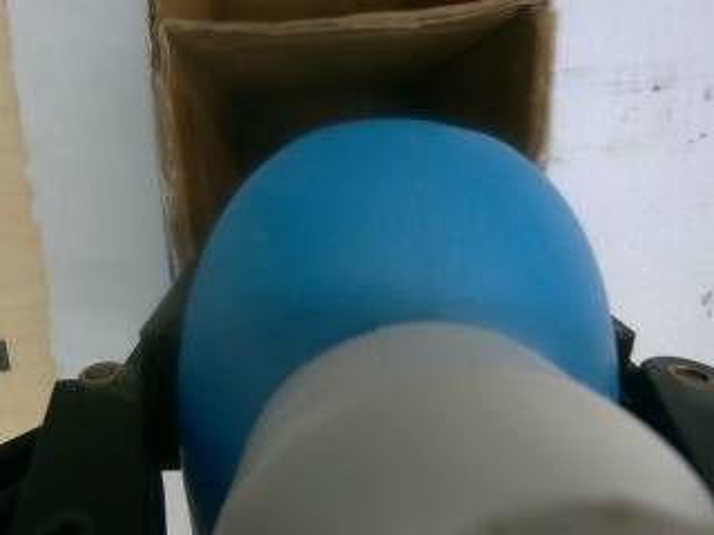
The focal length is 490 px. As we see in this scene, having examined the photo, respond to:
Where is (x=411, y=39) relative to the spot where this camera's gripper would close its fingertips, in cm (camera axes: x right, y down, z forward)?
(1.7, -7.5, 3.0)

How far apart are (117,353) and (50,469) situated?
263mm

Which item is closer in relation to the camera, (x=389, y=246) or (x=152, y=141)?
(x=389, y=246)

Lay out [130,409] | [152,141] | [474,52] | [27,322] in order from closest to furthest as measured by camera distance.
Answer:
[130,409], [474,52], [152,141], [27,322]

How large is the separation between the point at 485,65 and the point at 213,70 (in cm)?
8.9

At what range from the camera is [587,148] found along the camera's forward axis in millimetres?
301

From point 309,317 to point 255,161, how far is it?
0.218 meters

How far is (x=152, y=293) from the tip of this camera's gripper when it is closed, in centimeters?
22.1

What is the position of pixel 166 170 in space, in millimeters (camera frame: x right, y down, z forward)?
(-48, -24, 118)

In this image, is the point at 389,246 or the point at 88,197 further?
the point at 88,197

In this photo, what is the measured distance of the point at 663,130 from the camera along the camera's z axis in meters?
0.305

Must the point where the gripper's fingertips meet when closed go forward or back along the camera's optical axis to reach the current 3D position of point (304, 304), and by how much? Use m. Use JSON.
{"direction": "back", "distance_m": 0.035}

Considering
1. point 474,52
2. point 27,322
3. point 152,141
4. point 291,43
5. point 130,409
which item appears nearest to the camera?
point 130,409

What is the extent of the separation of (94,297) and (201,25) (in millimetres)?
234

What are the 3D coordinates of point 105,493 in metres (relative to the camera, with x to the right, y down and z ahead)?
(-0.032, 0.029, 0.059)

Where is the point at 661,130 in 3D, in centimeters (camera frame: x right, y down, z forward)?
(18.0, -8.2, 30.5)

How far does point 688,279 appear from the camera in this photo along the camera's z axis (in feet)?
1.065

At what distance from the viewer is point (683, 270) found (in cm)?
32.3

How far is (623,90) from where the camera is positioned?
11.71 inches

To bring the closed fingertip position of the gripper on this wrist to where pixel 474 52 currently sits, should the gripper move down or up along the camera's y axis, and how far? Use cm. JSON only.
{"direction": "up", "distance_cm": 7.9}

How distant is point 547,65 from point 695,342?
0.285 metres

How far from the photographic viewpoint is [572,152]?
0.300m

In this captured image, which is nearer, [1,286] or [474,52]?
[474,52]

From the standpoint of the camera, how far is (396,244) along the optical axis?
82mm

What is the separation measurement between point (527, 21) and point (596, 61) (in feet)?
0.649

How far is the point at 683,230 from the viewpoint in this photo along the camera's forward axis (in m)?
0.318

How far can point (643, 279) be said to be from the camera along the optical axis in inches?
12.64
